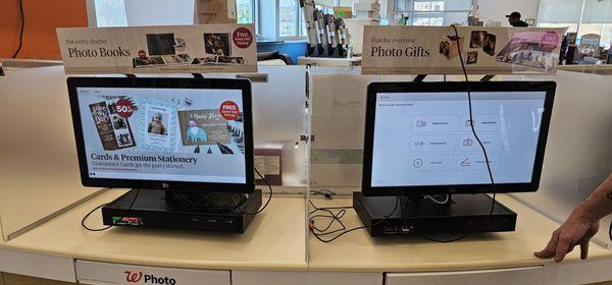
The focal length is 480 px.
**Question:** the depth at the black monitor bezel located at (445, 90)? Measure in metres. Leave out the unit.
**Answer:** 1.27

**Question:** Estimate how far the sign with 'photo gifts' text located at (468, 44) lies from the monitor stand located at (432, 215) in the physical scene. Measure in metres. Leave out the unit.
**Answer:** 0.47

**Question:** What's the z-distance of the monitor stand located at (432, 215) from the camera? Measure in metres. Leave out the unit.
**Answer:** 1.31

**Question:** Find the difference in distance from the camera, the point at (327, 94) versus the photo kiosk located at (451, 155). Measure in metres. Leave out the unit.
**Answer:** 0.22

